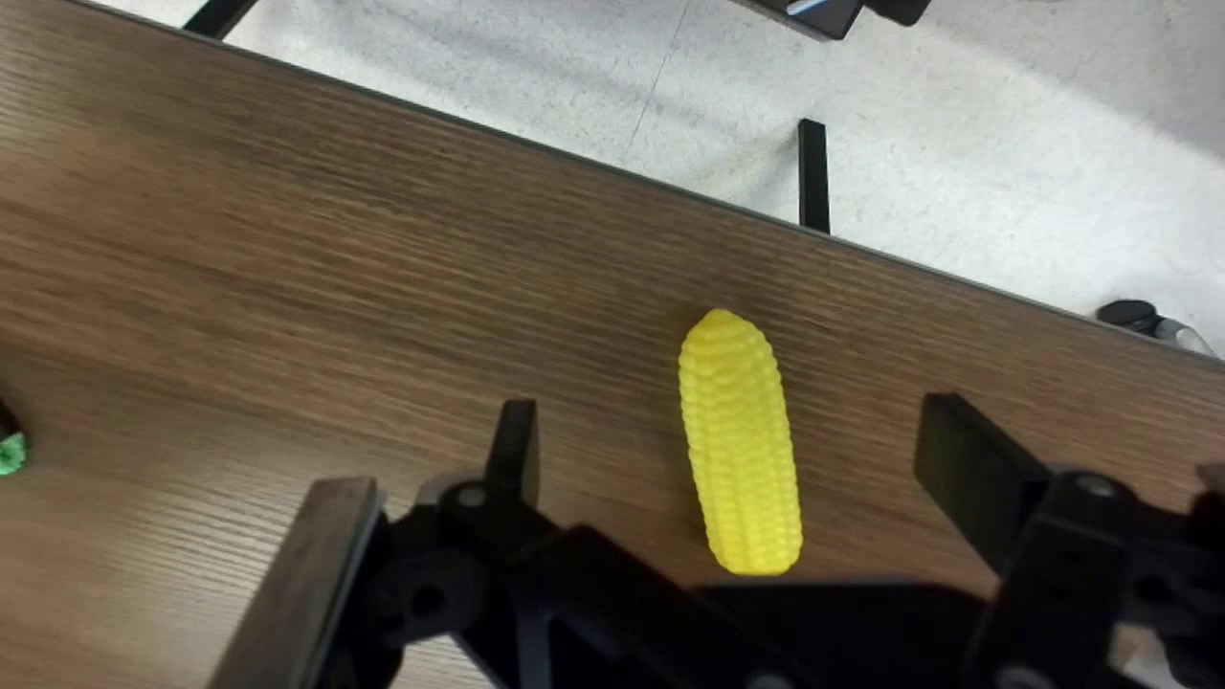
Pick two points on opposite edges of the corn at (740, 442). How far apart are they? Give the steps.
Physical span: about 3.3 cm
Opposite edges: (687, 451), (790, 435)
Span in the image = sqrt((790 - 687)^2 + (451 - 435)^2) = 104 px
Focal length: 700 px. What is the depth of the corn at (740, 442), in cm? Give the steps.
Depth = focal length * physical span / span in the image = 700 * 3.3 / 104 = 22.2 cm
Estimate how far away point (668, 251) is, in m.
0.227
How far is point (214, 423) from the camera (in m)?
0.246
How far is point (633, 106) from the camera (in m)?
0.944
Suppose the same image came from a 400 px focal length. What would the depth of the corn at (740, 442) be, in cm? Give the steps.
Depth = focal length * physical span / span in the image = 400 * 3.3 / 104 = 12.7 cm
